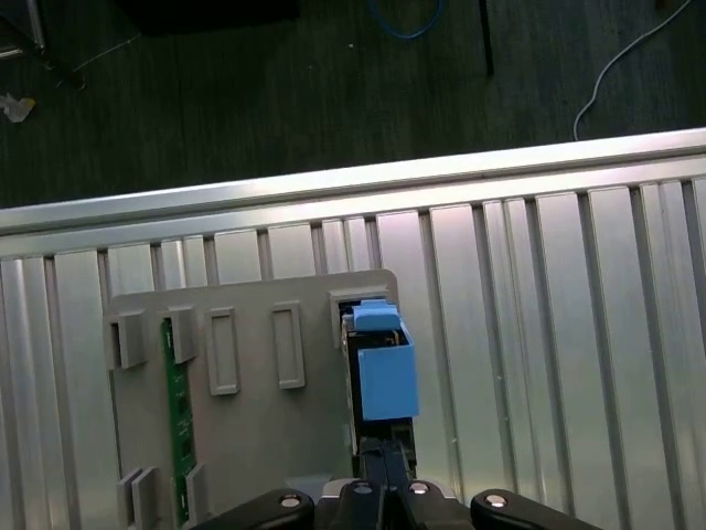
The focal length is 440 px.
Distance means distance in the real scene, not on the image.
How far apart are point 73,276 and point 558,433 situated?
1.226 feet

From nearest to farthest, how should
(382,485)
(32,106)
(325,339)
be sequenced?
(382,485) < (325,339) < (32,106)

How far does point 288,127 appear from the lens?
3.733ft

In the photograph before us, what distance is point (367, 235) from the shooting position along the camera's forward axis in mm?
323

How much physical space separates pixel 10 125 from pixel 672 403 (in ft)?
4.882

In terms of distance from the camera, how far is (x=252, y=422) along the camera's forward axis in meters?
0.307

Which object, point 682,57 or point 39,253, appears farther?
point 682,57

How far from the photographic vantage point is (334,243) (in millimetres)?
319

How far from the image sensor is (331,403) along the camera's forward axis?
1.007ft

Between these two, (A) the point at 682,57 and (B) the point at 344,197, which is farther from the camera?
(A) the point at 682,57

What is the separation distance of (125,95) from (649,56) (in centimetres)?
142.1

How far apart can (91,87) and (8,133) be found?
0.251 metres

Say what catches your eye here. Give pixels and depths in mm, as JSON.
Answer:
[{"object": "disk", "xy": [386, 369], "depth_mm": 159}]

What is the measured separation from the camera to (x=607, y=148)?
0.321 m

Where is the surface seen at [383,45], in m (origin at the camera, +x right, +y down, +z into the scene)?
(0.080, -0.597, 1.153)

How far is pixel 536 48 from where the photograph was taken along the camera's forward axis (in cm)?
117.6

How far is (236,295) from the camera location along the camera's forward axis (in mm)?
309

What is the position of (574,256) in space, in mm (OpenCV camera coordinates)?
(163, -10, 321)
